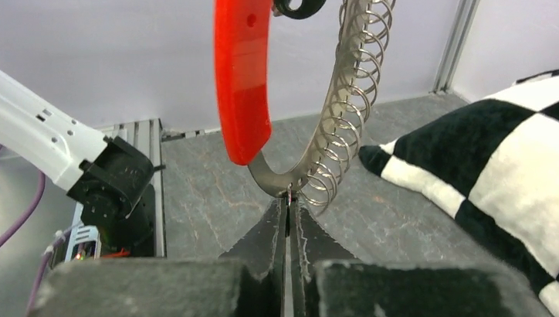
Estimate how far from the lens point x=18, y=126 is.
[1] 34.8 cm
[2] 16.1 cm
1
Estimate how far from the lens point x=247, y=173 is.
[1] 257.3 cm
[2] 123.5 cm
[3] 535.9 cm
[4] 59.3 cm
4
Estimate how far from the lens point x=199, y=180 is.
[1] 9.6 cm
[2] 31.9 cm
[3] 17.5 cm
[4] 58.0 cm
4
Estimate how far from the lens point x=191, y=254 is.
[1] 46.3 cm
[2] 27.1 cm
1
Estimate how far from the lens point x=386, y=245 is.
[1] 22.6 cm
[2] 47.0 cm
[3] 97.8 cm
2
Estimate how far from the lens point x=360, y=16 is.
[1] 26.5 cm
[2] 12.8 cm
2
